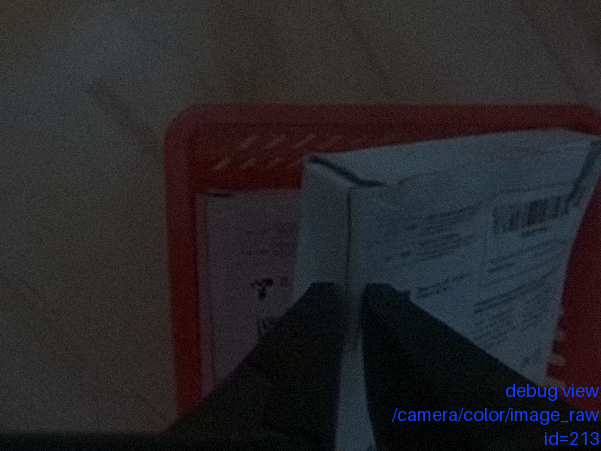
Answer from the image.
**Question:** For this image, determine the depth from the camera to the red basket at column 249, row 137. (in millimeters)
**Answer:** Around 135 millimetres.

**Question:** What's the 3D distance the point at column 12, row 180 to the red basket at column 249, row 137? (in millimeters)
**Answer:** Around 70 millimetres.

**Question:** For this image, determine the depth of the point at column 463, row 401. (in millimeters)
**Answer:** Around 67 millimetres.

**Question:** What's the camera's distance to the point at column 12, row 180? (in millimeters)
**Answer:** Around 162 millimetres.

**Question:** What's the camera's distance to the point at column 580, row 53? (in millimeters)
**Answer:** Around 228 millimetres.

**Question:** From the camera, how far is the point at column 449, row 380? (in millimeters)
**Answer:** Around 71 millimetres.

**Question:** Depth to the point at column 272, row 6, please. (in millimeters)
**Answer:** Around 185 millimetres.

